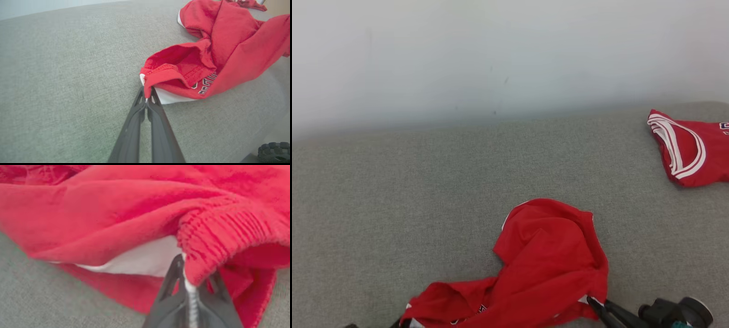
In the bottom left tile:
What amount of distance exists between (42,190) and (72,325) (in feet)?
0.284

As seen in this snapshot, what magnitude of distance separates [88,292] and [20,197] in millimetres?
75

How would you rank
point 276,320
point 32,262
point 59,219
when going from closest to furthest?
point 276,320, point 59,219, point 32,262

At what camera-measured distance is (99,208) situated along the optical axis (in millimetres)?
155

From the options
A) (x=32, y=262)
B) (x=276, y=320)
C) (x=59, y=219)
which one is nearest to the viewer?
(x=276, y=320)

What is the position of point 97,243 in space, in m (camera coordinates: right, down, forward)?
(-0.023, -0.001, 0.143)

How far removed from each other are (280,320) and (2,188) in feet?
0.652

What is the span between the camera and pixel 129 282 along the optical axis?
173 mm

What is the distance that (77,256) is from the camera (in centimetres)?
15.3

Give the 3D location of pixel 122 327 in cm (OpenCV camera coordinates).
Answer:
(-1.3, 4.8, 16.2)

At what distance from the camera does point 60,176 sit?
0.738 feet

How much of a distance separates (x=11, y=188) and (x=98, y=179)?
0.065 meters

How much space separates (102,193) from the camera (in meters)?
0.155

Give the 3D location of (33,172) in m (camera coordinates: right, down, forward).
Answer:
(-0.084, -0.057, 0.230)

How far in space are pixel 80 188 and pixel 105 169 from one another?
0.021 m

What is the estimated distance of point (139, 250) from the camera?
137 millimetres

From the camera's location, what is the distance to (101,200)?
0.507 feet

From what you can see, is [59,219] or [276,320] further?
[59,219]

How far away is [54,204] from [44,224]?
0.045 feet

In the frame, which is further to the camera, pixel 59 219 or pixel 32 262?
pixel 32 262

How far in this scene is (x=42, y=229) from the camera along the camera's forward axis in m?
0.178

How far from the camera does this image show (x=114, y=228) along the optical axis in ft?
0.447

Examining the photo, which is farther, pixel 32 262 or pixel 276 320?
pixel 32 262
